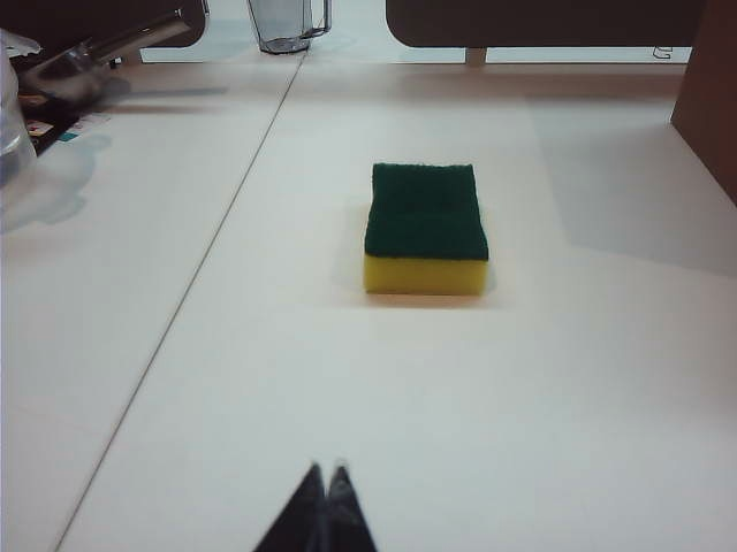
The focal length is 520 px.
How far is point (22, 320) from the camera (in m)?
0.298
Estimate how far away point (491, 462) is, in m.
0.221
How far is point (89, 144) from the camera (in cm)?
47.0
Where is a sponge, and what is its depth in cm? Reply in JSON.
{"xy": [426, 247], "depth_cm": 29.4}
